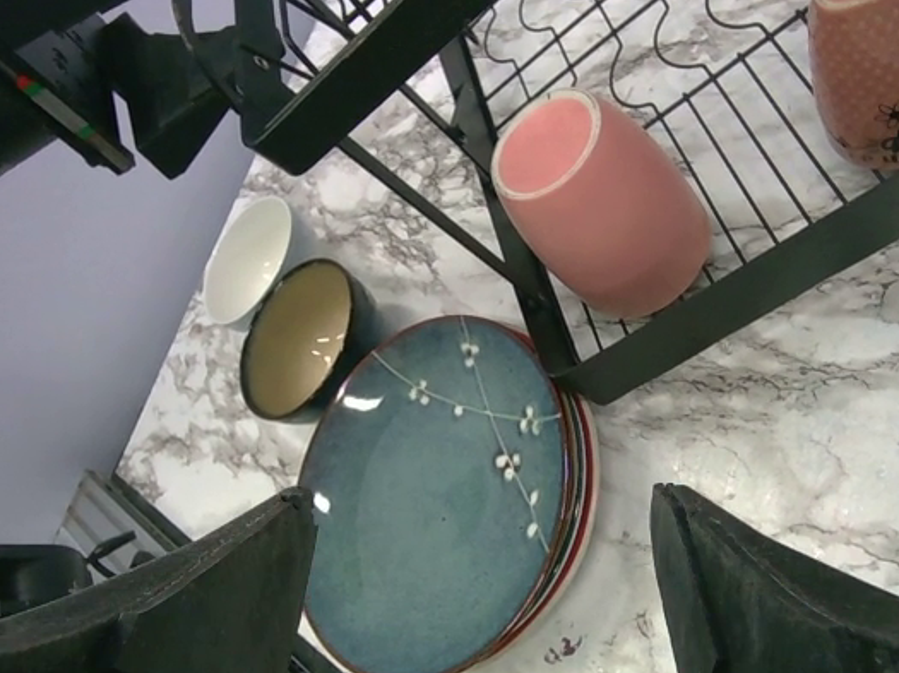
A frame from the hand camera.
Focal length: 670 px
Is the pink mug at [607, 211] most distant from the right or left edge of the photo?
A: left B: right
A
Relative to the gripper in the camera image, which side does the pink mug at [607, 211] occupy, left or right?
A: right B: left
A
